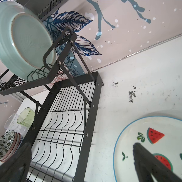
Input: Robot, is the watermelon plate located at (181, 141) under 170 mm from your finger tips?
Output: no
